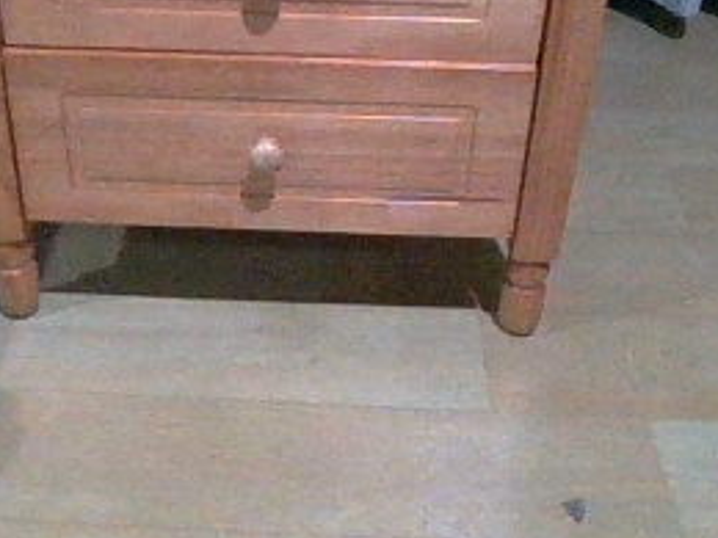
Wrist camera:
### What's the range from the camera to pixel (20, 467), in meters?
Its depth is about 0.760 m.

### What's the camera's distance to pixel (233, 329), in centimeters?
About 90.4 cm from the camera.

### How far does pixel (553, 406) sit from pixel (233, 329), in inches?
The distance is about 10.3 in.

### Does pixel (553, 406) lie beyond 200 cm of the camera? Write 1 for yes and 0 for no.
0

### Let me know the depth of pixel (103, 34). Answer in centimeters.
Close to 71.5 cm.

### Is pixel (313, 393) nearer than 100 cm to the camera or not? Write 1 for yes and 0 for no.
1

